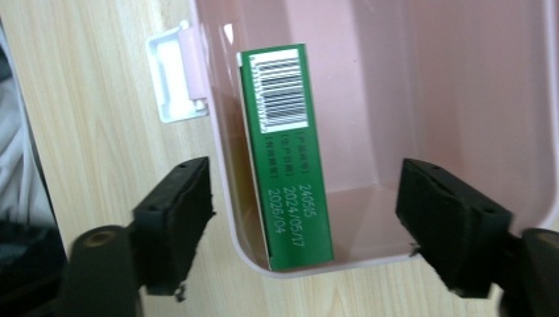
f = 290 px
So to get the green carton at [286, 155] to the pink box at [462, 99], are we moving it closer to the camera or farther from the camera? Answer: farther
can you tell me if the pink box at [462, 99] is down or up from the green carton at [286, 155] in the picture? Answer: up
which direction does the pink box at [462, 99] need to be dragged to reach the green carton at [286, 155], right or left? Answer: left
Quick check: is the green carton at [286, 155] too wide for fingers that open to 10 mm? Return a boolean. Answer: True
